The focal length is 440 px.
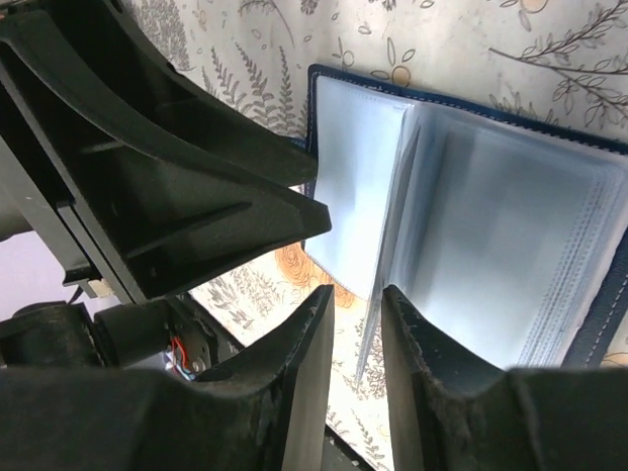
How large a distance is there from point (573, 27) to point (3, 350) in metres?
0.44

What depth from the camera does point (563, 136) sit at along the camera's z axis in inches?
5.25

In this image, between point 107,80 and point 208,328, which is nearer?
point 107,80

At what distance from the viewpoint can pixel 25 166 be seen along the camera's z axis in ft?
0.48

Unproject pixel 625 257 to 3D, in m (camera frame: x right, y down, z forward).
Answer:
(0.097, 0.007, 0.126)

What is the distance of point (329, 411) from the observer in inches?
11.56

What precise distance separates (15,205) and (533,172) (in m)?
0.18

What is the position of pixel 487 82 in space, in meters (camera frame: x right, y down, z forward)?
(0.061, -0.054, 0.149)

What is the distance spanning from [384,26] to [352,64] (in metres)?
0.02

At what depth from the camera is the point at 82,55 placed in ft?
0.60

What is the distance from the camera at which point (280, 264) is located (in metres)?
0.29

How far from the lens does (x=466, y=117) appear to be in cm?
15.6

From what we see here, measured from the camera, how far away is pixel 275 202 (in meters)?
0.17

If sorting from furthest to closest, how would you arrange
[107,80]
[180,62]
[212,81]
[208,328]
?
1. [208,328]
2. [180,62]
3. [212,81]
4. [107,80]

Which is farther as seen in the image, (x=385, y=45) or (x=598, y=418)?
(x=385, y=45)

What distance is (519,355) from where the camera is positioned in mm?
160

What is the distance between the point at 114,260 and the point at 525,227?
145mm

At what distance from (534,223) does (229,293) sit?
0.27 meters

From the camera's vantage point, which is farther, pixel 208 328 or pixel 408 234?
pixel 208 328

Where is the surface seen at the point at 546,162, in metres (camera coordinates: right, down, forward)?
(0.075, -0.024, 0.135)

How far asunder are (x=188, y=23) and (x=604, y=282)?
11.25 inches

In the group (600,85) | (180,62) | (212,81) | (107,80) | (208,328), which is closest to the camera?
(600,85)

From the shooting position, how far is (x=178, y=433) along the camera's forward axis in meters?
0.04
